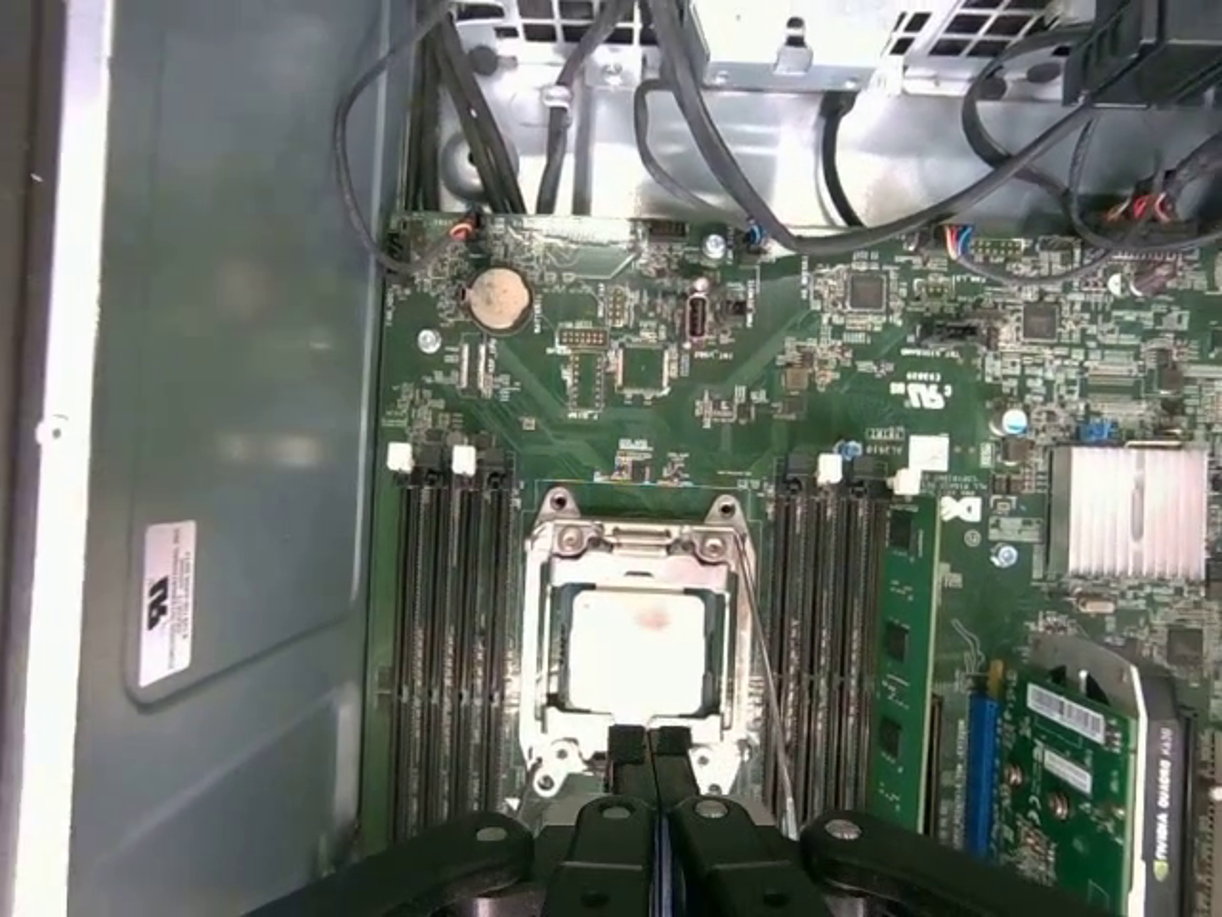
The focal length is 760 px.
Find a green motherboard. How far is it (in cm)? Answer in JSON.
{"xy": [860, 440], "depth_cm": 25.2}
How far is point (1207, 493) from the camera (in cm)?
24.3
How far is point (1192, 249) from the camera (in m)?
0.249
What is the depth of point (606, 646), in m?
0.244
